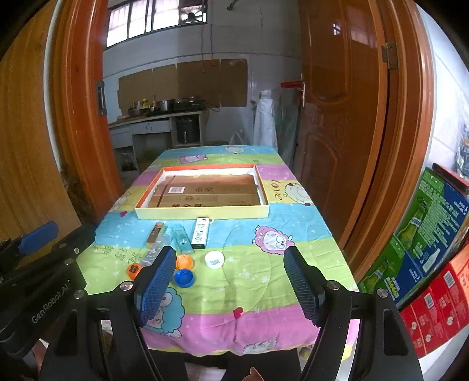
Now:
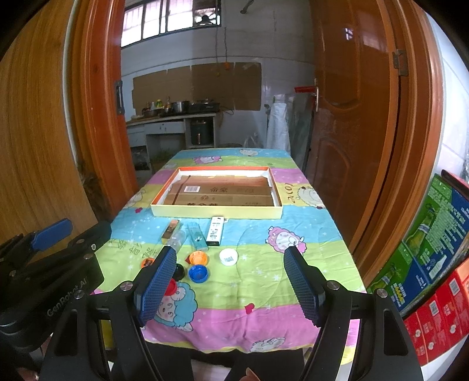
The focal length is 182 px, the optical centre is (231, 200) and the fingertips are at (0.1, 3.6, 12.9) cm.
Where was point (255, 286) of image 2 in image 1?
[243, 289]
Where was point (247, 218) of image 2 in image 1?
[233, 218]
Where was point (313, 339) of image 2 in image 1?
[307, 340]
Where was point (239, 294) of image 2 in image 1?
[227, 298]
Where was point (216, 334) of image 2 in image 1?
[206, 339]
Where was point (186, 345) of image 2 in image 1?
[178, 350]
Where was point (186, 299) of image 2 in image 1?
[173, 305]
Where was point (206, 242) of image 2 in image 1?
[191, 245]
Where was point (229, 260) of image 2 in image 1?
[216, 263]
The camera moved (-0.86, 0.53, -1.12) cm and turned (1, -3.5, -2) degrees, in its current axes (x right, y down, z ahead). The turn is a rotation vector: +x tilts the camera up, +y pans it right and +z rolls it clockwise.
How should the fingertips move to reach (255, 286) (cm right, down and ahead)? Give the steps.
Match in image 1: (243, 289)
Lens distortion: small
With the camera's turn undone = (243, 289) rotated by (-1, 3.5, 2) degrees = (251, 294)
Shift in y = 294 - 286 = 8 px, too small to triangulate
Depth by eye ≈ 25.1 cm
Right of the camera ≈ 3.7 cm
Down from the camera ≈ 13.0 cm
Offset = (right, down, depth) - fingertips = (3.7, 13.0, 25.1) - (0.1, 3.6, 12.9) = (3.6, 9.4, 12.2) cm
Is that point where the fingertips would close? no
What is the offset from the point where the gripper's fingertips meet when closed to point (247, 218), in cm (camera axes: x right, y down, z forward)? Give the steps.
Match in image 1: (233, 218)
Lens distortion: small
With the camera's turn undone = (233, 218) rotated by (-1, 3.5, 2) degrees = (243, 222)
Shift in x = 243 - 247 = -4 px, too small to triangulate
Depth by eye ≈ 39.1 cm
Right of the camera ≈ 3.6 cm
Down from the camera ≈ 3.9 cm
Offset = (right, down, depth) - fingertips = (3.6, 3.9, 39.1) - (0.1, 3.6, 12.9) = (3.5, 0.3, 26.2) cm
Is that point where the fingertips would close? no
